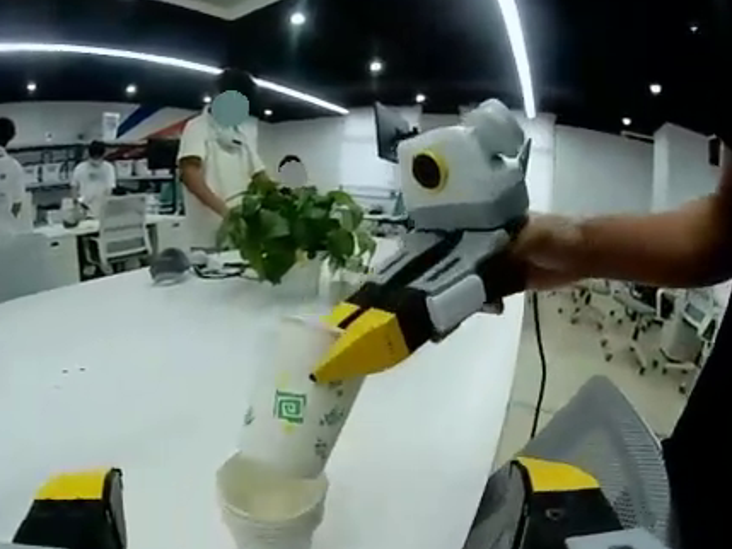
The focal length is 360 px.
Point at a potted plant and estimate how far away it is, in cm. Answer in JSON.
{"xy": [284, 229], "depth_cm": 80.7}
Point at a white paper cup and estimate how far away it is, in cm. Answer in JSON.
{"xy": [296, 416], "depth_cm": 18.5}
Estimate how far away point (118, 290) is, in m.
0.953
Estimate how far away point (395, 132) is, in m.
2.133
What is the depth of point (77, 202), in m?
3.326
